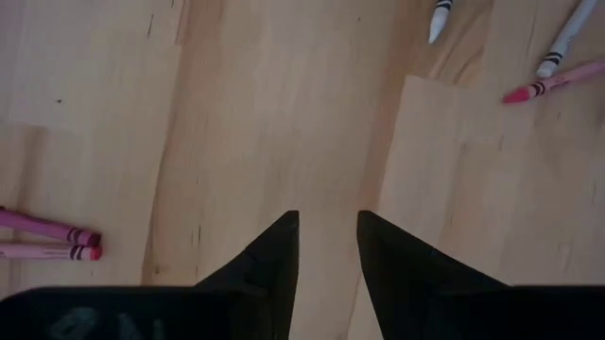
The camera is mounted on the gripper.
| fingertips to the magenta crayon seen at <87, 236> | 14.1 cm to the left / 4.3 cm down / 6.1 cm forward |
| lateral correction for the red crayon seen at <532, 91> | right |
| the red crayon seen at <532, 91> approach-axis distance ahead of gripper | 10.1 cm |
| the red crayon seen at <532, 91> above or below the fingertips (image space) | above |
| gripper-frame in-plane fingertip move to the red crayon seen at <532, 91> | 13.3 cm to the right / 3.8 cm up |
